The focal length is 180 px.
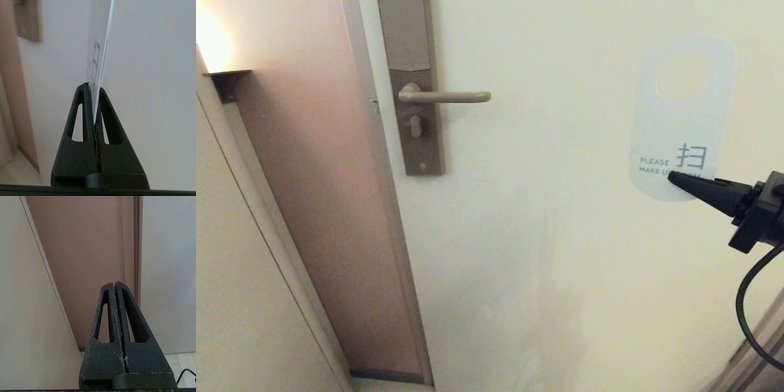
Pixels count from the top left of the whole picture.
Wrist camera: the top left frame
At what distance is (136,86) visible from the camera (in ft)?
0.884

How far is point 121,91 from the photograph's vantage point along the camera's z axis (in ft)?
0.959

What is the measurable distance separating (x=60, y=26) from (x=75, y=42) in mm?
47

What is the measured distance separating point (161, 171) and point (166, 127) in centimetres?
9.3

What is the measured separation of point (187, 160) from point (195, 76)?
0.418 feet

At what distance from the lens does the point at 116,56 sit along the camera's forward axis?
268 mm

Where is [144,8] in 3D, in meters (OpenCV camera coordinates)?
(0.054, -0.106, 0.215)

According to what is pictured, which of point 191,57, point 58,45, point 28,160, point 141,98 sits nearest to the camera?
point 191,57

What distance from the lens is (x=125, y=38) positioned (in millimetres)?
247

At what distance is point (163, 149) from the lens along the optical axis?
0.942 ft

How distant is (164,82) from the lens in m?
0.238

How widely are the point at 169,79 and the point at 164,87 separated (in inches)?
0.56

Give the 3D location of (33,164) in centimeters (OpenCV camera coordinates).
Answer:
(-36.4, 37.5, 95.0)

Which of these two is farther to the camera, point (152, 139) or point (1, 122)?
point (1, 122)

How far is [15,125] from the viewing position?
0.924 meters

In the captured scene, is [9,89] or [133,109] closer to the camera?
[133,109]

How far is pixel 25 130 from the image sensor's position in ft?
2.743
